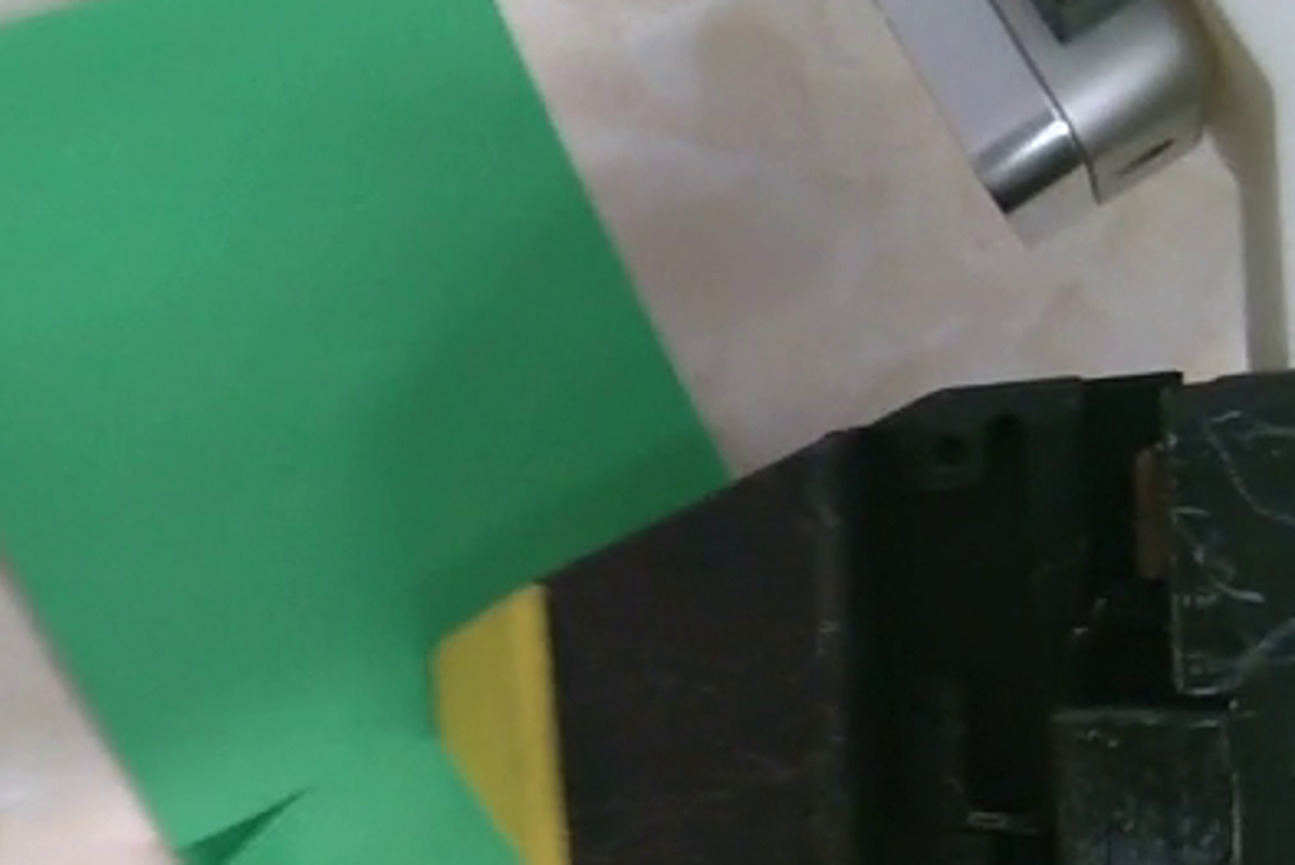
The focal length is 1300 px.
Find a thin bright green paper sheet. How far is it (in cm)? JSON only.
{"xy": [228, 258], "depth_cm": 16.7}
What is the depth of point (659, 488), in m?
0.190
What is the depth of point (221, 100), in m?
0.167
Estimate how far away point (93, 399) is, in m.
0.161
